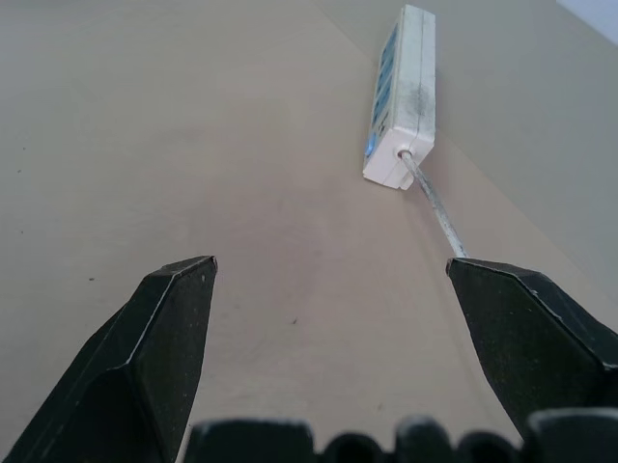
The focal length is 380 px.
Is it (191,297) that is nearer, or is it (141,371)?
(141,371)

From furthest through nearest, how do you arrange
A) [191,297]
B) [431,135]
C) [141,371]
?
[431,135] → [191,297] → [141,371]

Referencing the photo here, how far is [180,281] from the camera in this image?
0.078 meters

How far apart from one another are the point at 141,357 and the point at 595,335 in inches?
2.90

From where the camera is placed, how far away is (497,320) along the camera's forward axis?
8.1 centimetres

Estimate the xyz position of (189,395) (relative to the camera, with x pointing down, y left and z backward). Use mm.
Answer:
(35, 24, -79)

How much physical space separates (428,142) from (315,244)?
0.107m

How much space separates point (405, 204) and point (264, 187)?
11.6 cm

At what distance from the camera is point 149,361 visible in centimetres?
6.2

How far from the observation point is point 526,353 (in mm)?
72

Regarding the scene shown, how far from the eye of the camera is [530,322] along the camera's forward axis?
70mm

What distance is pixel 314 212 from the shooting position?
0.951ft

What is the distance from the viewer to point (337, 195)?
30.3 centimetres

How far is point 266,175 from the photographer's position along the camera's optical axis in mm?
298

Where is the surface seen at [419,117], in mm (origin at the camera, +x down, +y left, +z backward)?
(-81, -81, -269)

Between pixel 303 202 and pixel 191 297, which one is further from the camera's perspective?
pixel 303 202

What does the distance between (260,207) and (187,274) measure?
20.1 cm

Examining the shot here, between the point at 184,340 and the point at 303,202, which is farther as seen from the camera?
the point at 303,202

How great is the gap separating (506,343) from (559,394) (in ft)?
0.047

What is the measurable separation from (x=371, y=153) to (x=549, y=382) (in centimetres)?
24.8

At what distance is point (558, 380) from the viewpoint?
0.211ft

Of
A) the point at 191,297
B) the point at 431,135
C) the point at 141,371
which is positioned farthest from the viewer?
the point at 431,135

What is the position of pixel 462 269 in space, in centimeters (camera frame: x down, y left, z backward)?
(1.0, -4.0, -9.8)
